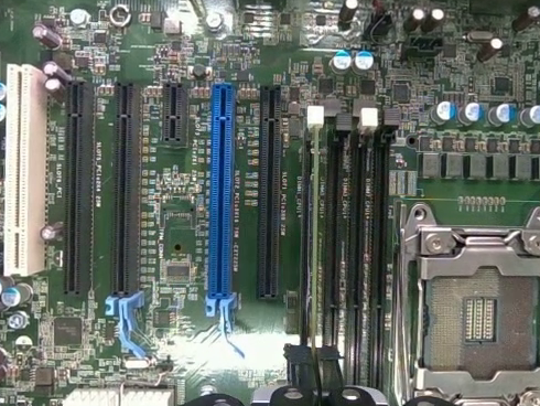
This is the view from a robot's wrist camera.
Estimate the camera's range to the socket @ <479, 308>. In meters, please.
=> approx. 0.191 m
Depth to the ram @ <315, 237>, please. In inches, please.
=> approx. 7.5 in
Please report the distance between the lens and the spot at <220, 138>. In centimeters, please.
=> approx. 18.9 cm
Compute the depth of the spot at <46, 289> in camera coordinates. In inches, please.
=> approx. 7.7 in
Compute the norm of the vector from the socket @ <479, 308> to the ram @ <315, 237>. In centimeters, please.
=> approx. 8.2 cm
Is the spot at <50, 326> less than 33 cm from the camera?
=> yep
